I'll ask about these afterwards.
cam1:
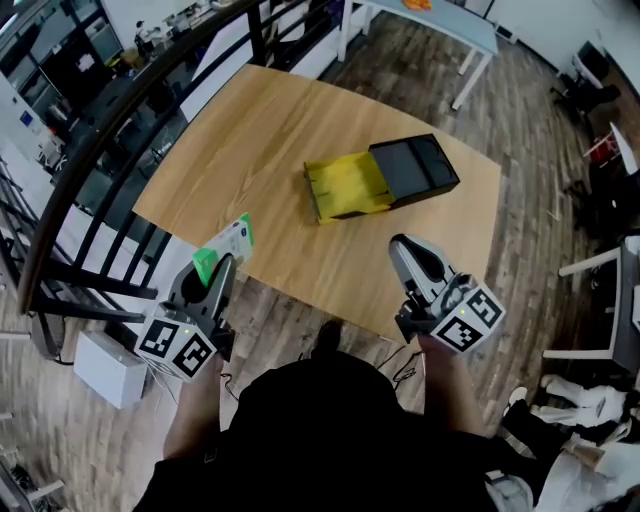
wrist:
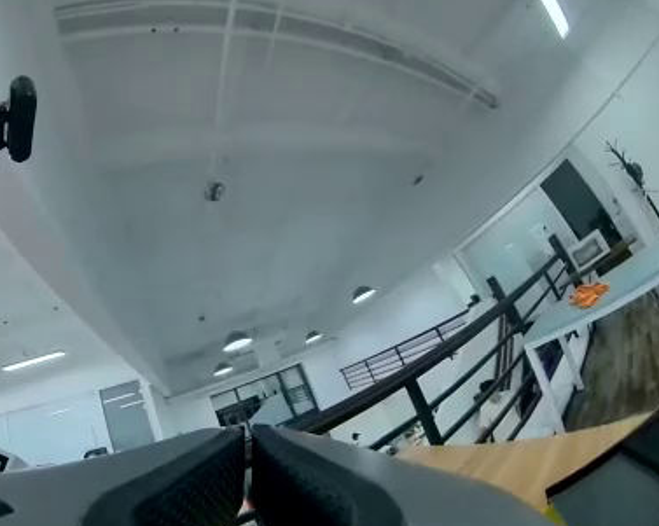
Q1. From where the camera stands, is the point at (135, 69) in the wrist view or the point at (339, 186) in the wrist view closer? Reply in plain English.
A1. Going with the point at (135, 69) in the wrist view.

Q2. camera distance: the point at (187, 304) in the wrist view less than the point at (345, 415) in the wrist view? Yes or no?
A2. No

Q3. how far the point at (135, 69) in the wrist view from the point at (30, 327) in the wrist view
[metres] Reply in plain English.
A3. Around 4.81 meters.

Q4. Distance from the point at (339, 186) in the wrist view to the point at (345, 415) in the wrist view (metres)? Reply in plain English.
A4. They're about 3.66 meters apart.

